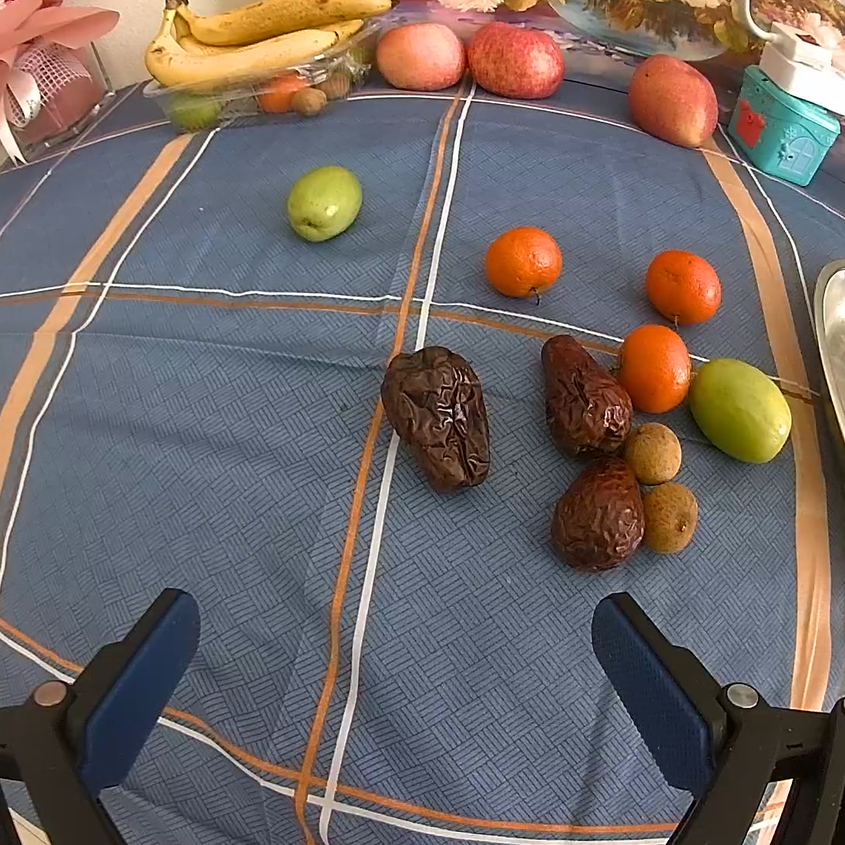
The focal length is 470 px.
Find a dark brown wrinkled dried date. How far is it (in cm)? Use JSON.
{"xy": [432, 393], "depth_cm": 16.7}
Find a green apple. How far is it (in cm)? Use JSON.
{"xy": [326, 201], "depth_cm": 21.8}
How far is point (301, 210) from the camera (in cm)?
21.9
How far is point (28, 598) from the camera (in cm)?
17.6
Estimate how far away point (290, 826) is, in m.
0.134
